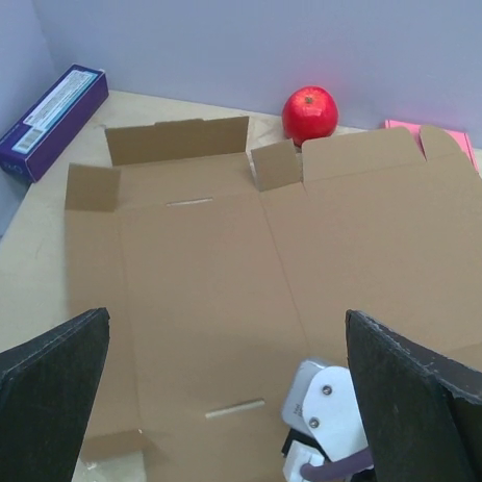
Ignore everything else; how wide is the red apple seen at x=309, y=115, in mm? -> 73 millimetres
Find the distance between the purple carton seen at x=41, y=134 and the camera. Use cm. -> 49.3 centimetres
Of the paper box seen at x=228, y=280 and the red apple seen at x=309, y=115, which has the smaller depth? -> the paper box
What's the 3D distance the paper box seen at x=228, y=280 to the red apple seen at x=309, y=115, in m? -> 0.249 metres
